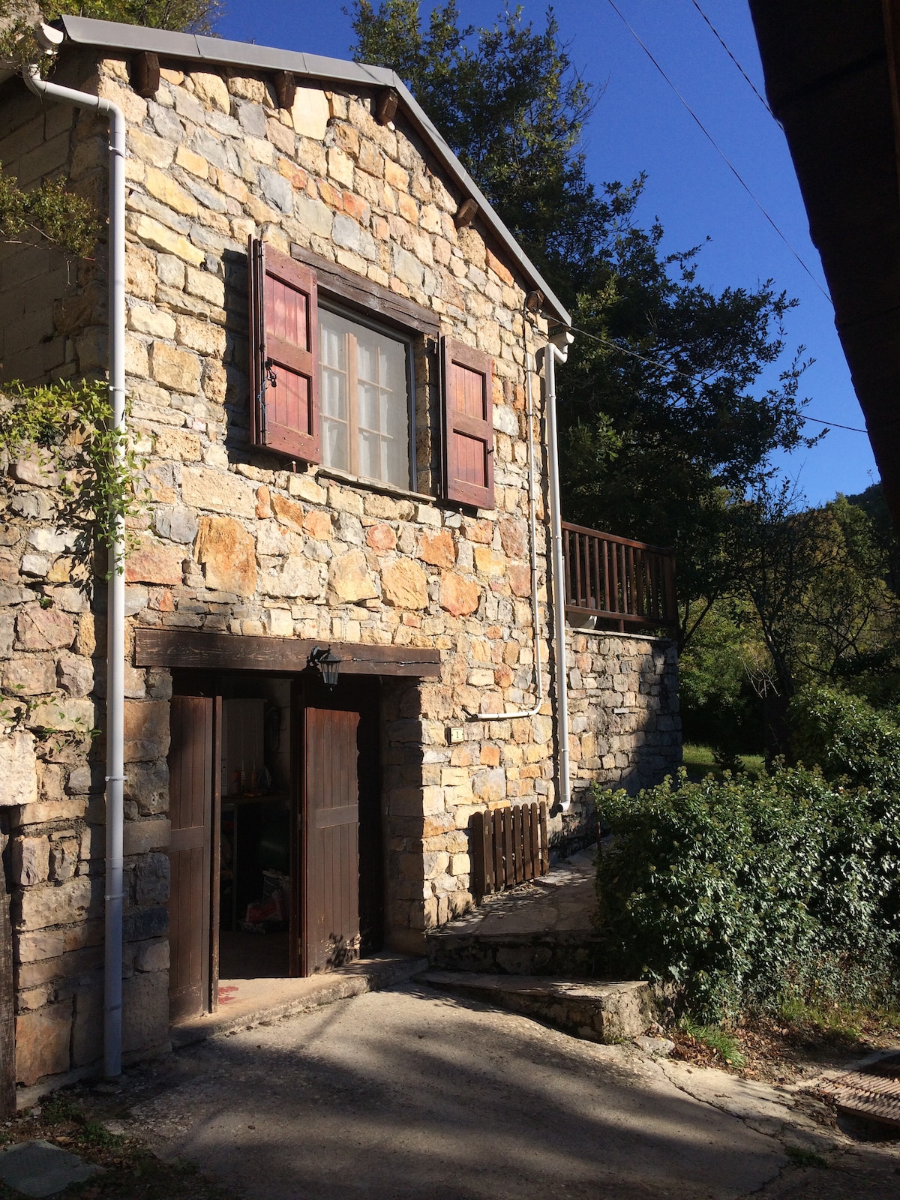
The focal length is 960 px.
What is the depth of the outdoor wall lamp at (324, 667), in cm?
571.1
